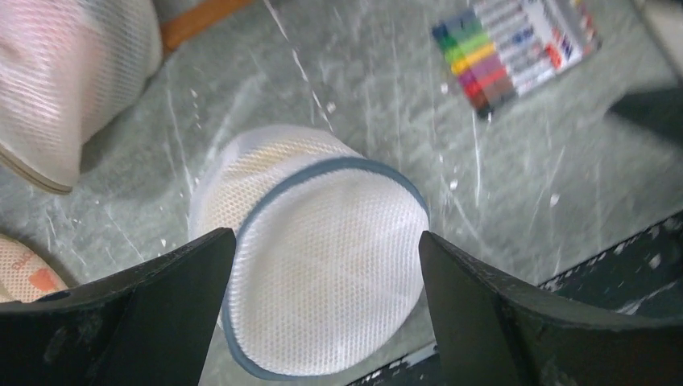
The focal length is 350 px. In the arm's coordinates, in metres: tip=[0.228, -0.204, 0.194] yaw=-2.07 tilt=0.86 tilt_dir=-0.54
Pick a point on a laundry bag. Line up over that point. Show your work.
Laundry bag: at (323, 211)
Where the gripper would land: (324, 217)
Error right in the image ~ -0.001 m
Error up in the image ~ 0.004 m
Image right, in the arm's axes = (cos(yaw), sin(yaw)) = (cos(-2.07), sin(-2.07)) = (-0.479, -0.878)
Image up, in the arm's axes = (-sin(yaw), cos(yaw)) = (0.878, -0.479)
Move = error right * image right + error up * image up = -0.001 * (-0.479, -0.878) + 0.004 * (0.878, -0.479) = (0.004, -0.001) m
New position = tip + move = (0.228, -0.204) + (0.004, -0.001) = (0.232, -0.205) m
Distance to move = sqrt(0.004**2 + (-0.001)**2) = 0.004 m
Lined up before the move (within 0.02 m)? 0.004 < 0.02, so yes
